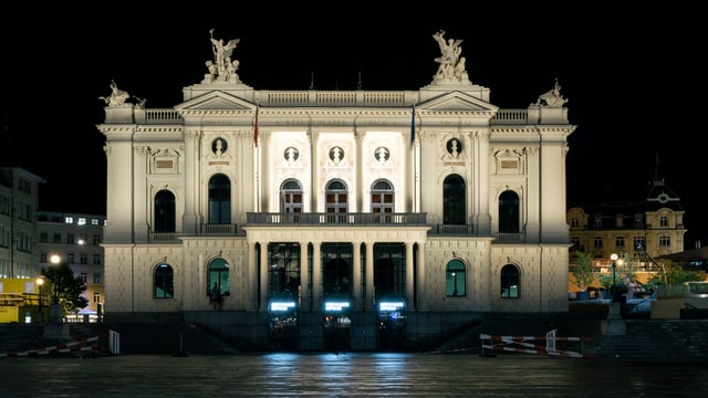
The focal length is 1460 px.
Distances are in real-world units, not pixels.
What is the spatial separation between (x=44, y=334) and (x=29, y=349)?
5.72 ft

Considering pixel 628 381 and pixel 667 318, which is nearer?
pixel 628 381

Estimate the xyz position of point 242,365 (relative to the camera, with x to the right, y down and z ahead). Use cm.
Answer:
(-462, 692, 6047)

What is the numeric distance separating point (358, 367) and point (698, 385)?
16.2 meters

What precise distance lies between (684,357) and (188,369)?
2475 centimetres

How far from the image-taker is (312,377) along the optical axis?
165ft

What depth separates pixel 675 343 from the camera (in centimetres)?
6938

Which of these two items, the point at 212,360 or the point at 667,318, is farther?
the point at 667,318

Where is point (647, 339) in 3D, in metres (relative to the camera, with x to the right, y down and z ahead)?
(14.18, 6.81, 70.25)

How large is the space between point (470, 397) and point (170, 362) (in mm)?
26068

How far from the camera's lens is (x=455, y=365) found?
197ft

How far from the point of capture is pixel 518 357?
67.8 metres

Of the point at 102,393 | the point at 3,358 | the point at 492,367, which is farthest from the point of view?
the point at 3,358

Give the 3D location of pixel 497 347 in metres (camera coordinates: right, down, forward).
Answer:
(7.10, 7.37, 72.12)

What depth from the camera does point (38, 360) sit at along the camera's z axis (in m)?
65.2

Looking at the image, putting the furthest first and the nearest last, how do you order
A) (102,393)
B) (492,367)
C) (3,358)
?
(3,358) > (492,367) > (102,393)

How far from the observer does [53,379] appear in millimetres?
48594

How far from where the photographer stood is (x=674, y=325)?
71125 mm

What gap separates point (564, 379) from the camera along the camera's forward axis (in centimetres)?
4859

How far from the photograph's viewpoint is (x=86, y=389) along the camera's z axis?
43750 millimetres

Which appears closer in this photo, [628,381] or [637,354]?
[628,381]

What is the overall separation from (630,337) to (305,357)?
15.9 metres

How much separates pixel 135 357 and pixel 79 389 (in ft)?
88.3
